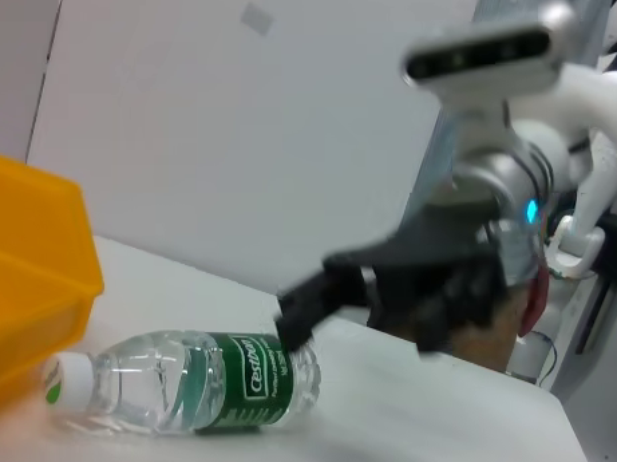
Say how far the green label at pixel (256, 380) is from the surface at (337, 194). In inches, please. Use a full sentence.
From the green label at pixel (256, 380) to the surface at (337, 194) it is 15.2 inches.

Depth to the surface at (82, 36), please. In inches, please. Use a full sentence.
Relative to the camera, the surface at (82, 36) sits at a depth of 33.1 inches.

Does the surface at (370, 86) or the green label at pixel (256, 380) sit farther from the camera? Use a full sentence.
In this photo, of the surface at (370, 86) and the green label at pixel (256, 380), the more distant one is the surface at (370, 86).

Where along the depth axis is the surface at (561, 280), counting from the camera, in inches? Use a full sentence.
Along the camera's viewing axis, the surface at (561, 280) is 75.0 inches out.

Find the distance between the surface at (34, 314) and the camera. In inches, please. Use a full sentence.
Measured from the camera, the surface at (34, 314) is 17.7 inches away.

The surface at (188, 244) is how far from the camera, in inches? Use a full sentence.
The camera is separated from the surface at (188, 244) by 34.6 inches.

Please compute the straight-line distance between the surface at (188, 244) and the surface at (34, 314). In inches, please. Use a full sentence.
The Euclidean distance from the surface at (188, 244) to the surface at (34, 314) measures 16.9 inches.

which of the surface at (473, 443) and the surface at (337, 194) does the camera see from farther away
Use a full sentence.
When the surface at (473, 443) and the surface at (337, 194) are compared by camera distance, the farther is the surface at (337, 194).

